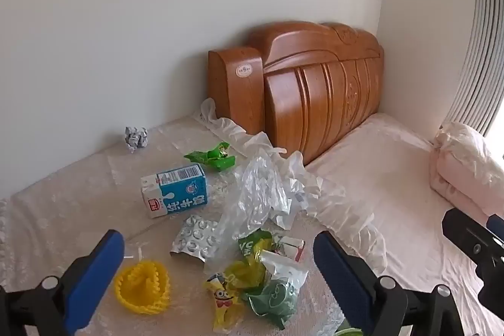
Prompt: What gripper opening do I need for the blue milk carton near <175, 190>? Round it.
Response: Roughly 7 cm.

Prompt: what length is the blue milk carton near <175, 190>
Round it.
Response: Roughly 11 cm.

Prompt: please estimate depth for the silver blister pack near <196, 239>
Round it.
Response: Roughly 33 cm.

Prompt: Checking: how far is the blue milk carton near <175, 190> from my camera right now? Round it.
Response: Roughly 37 cm.

